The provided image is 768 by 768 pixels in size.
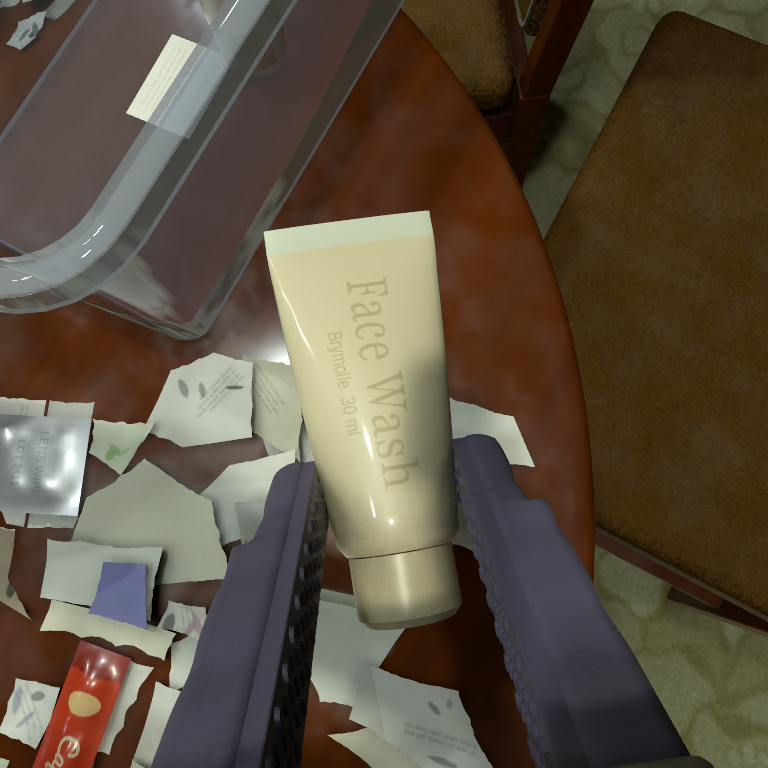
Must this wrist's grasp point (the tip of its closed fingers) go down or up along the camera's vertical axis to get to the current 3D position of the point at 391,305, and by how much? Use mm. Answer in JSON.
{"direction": "up", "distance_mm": 44}

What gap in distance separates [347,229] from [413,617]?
0.319 feet

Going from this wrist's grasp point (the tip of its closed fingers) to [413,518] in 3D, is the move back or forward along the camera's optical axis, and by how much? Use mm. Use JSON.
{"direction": "back", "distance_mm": 21}

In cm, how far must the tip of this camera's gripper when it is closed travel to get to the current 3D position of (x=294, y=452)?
16.4

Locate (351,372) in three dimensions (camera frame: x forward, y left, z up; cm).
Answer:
(15.5, 0.8, 0.3)

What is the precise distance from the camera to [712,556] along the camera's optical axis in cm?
58.2

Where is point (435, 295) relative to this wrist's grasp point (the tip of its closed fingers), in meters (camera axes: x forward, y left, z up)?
(0.001, -0.012, 0.047)

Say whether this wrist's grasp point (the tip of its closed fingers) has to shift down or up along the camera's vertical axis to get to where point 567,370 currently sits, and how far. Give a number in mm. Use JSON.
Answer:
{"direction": "up", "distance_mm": 31}

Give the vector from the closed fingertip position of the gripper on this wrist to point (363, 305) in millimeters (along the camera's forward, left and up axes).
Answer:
(-4, 6, 43)

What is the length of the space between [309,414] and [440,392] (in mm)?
32

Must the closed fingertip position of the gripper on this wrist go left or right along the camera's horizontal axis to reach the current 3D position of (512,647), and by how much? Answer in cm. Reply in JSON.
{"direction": "right", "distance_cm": 1.7}

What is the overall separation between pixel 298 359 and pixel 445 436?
0.040 meters

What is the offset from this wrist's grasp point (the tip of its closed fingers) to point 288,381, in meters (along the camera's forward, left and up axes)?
(0.168, 0.050, 0.025)

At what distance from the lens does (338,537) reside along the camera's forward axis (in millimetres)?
153

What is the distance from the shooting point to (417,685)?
0.307m

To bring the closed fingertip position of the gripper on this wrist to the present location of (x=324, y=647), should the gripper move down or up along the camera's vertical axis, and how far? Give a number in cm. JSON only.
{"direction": "down", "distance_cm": 10.2}

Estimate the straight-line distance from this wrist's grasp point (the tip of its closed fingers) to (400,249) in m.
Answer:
0.059

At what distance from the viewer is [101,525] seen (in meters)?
0.332

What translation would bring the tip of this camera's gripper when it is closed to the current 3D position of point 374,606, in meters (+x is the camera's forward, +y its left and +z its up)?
(-0.021, 0.003, -0.025)

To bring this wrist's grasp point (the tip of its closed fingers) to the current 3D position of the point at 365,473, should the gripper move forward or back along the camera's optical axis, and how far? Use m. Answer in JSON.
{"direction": "back", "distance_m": 0.018}
